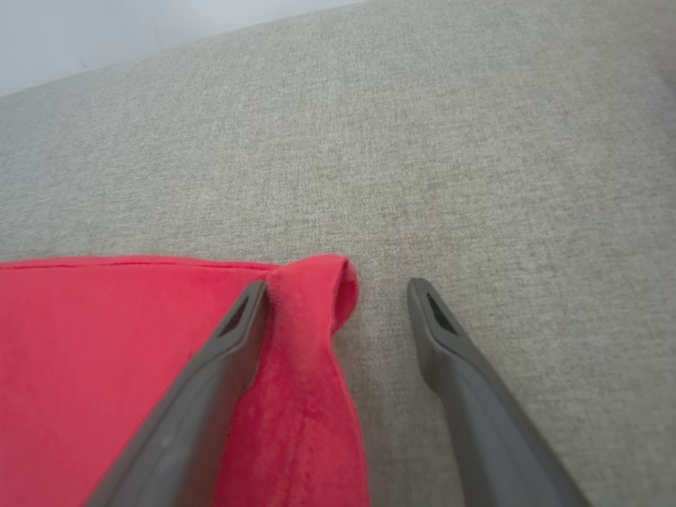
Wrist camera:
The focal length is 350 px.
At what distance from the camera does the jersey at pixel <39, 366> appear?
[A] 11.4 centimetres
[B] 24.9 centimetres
A
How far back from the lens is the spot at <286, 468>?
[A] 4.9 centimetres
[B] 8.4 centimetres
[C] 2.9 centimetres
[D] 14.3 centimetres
B
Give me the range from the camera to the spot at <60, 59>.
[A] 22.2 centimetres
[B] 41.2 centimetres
B
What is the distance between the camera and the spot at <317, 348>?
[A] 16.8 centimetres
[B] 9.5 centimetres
B
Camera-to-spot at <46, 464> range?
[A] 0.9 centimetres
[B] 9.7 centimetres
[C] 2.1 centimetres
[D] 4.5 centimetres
B
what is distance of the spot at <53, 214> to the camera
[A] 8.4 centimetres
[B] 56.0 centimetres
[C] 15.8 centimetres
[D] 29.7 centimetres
C
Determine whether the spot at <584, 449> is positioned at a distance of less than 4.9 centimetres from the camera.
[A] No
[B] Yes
A
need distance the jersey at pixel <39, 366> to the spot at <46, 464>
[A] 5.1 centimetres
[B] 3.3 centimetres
B
